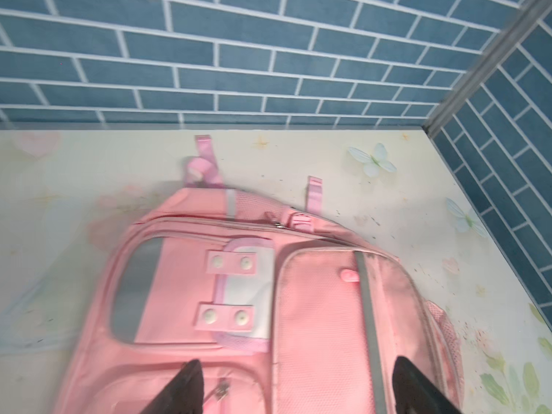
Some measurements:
Is the robot hand farther left than the grey strip at x=367, y=307? Yes or no?
Yes.
Where the grey strip at x=367, y=307 is the reference, is the bag at x=237, y=283 right or left of it in the photo?
Left.
